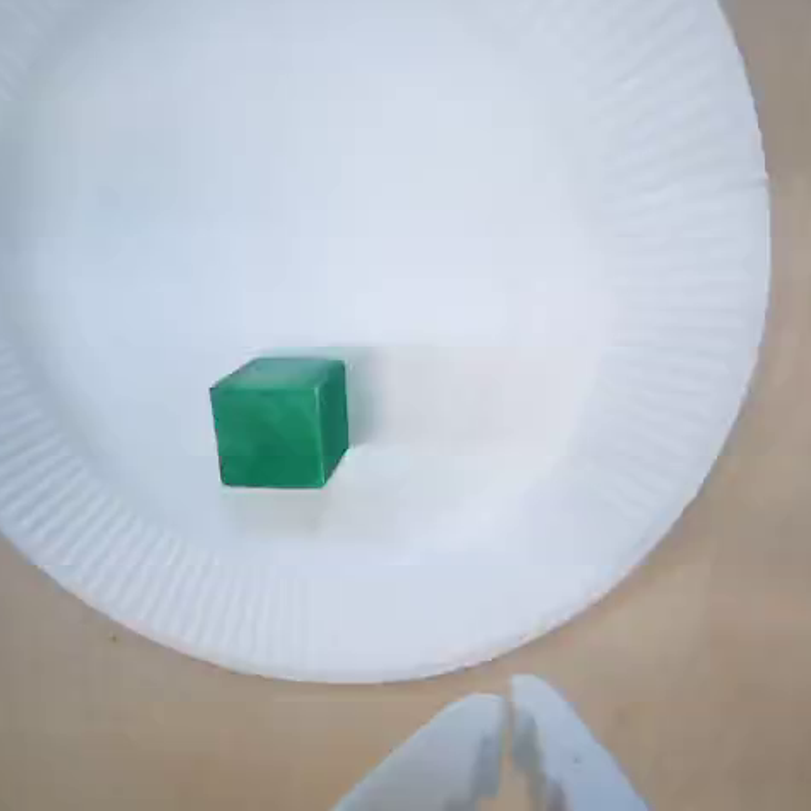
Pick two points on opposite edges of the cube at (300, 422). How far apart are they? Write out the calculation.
Real size ~ 3.2 cm
Endpoints: (214, 422), (349, 422)
Apparent size = 349 - 214 = 135 px
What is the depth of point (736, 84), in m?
0.11
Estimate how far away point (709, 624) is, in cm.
15.8
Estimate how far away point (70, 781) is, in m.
0.20
